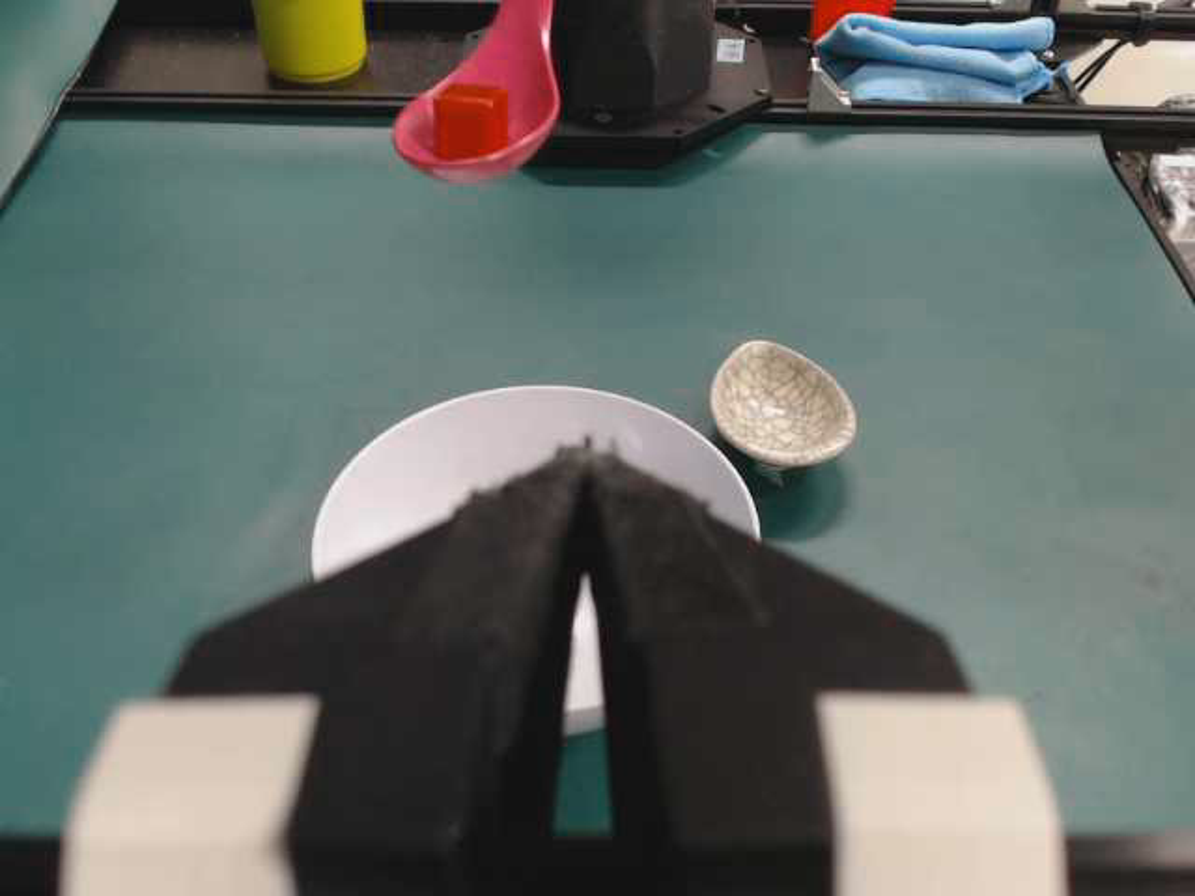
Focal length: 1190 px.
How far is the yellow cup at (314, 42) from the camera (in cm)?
78.2
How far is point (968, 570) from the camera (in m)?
0.443
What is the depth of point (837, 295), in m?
0.590
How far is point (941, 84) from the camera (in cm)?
79.4
